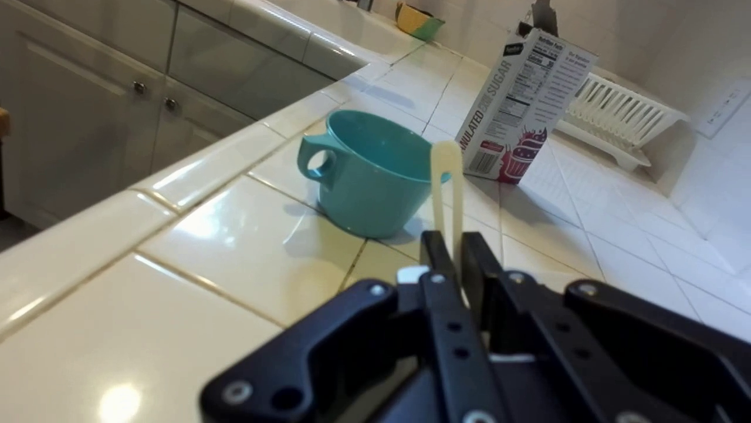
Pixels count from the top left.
> How long is the granulated sugar box, as best you can tell? Answer in a sentence.
The overall length of the granulated sugar box works out to 6.5in.
> Out of the two-handled blue cup and the granulated sugar box, which is closer in? Answer in a sentence.
The two-handled blue cup and the granulated sugar box differ in depth, and the closer of them is the two-handled blue cup.
> Any idea how wide the two-handled blue cup is? Answer in a sentence.
To grasp the two-handled blue cup, the gripper must open about 3.6in.
